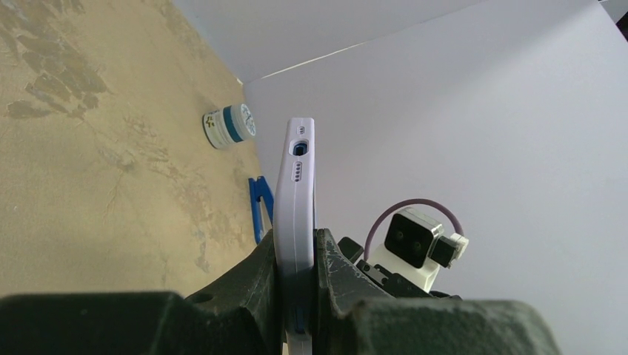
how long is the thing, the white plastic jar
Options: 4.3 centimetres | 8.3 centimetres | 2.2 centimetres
8.3 centimetres
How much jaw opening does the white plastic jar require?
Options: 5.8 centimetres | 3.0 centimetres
5.8 centimetres
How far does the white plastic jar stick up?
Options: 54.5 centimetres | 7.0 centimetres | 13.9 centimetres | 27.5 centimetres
7.0 centimetres
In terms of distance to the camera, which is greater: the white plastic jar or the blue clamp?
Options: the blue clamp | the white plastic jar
the blue clamp
